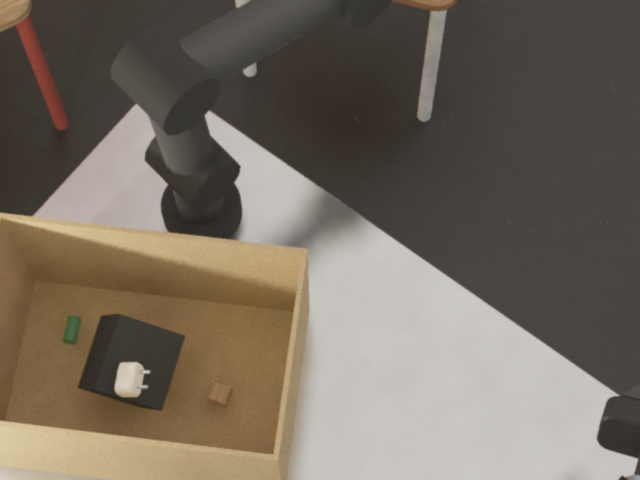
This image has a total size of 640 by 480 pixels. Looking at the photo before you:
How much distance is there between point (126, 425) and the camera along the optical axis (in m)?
1.817

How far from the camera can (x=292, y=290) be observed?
1.800 meters

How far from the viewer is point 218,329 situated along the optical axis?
1.866 metres

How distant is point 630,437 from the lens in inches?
60.56

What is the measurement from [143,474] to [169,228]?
343 millimetres

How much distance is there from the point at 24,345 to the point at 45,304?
0.205 feet

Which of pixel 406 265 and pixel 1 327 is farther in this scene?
pixel 406 265

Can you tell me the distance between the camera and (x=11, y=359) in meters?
1.817

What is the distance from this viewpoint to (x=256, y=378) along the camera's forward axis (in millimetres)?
1840

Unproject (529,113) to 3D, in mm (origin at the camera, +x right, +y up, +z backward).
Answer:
(437, 264, -2915)

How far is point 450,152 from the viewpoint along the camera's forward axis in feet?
9.454

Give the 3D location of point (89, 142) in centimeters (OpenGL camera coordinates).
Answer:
(-47.7, 20.2, -289.3)

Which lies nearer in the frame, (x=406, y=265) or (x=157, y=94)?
(x=157, y=94)

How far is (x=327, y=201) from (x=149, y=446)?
0.495m

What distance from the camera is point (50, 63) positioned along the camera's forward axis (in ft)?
9.727

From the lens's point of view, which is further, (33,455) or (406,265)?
(406,265)

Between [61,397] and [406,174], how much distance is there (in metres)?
1.203
